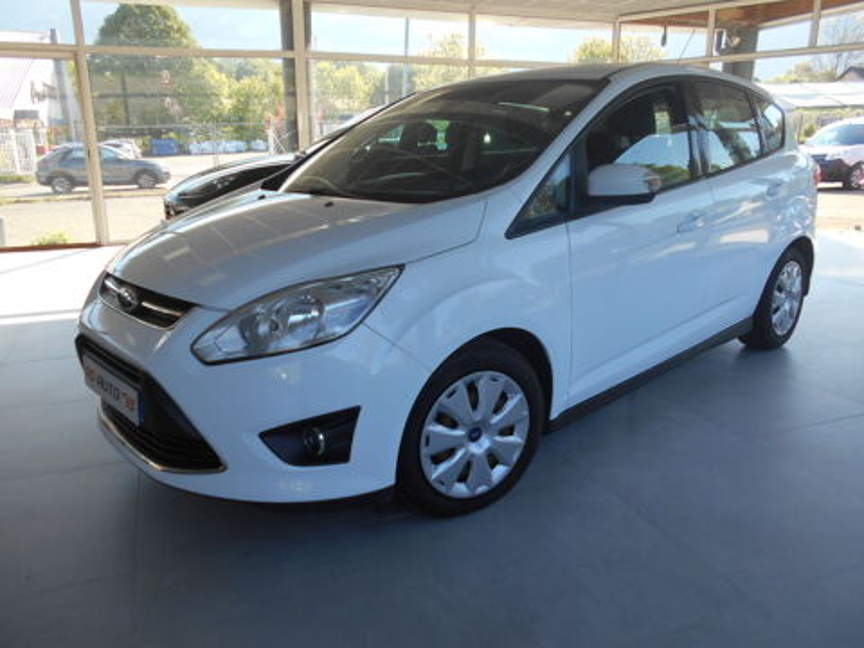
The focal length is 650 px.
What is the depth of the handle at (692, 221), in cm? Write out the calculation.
Edge pixels: (677, 227), (704, 218)
Physical span: about 12.2 cm
Span in the image = sqrt((704 - 677)^2 + (227 - 218)^2) = 28 px
Distance = focal length * physical span / span in the image = 650 * 12.2 / 28 = 283.2 cm
